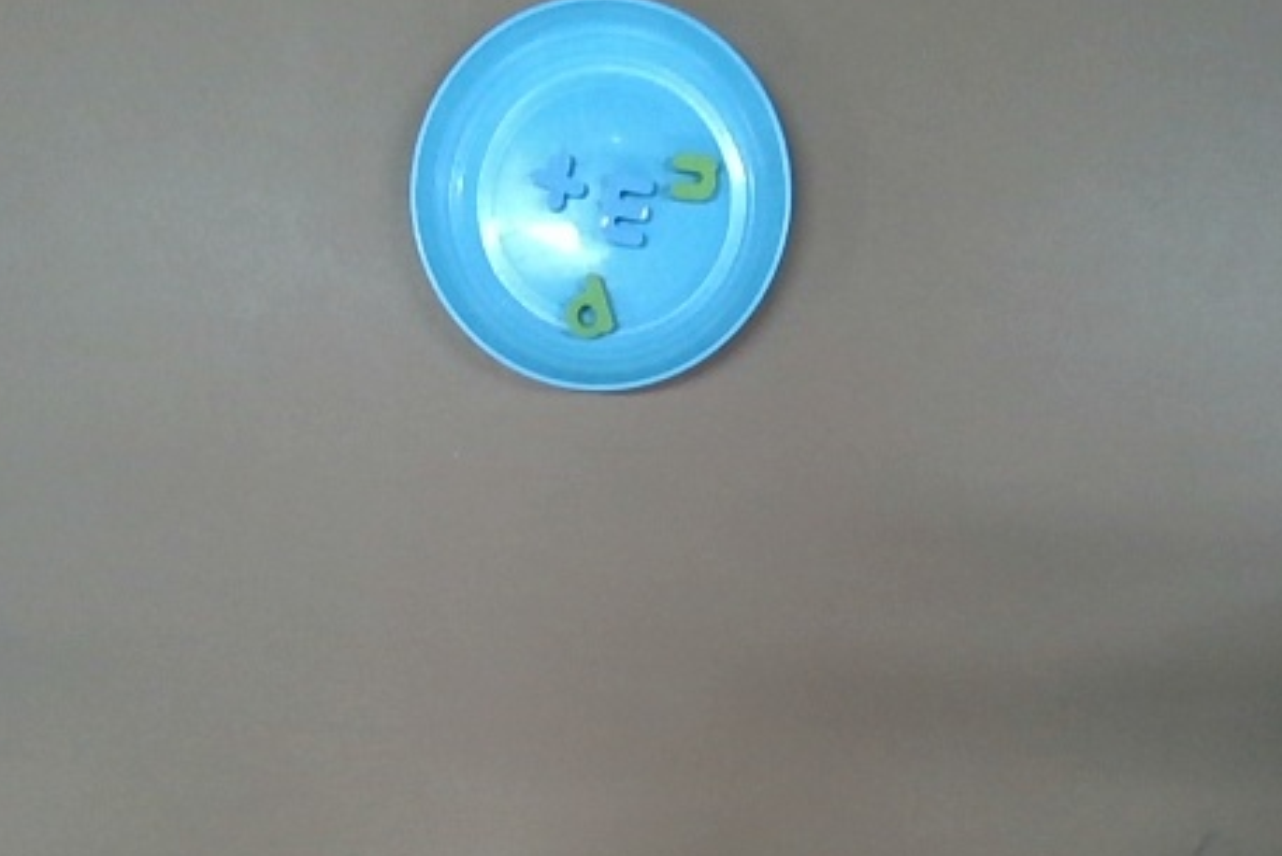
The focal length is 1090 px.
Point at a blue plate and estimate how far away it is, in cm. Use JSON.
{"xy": [601, 178], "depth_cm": 58.2}
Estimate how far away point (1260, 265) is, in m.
0.58
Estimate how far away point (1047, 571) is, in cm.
62.0
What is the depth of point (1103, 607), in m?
0.62
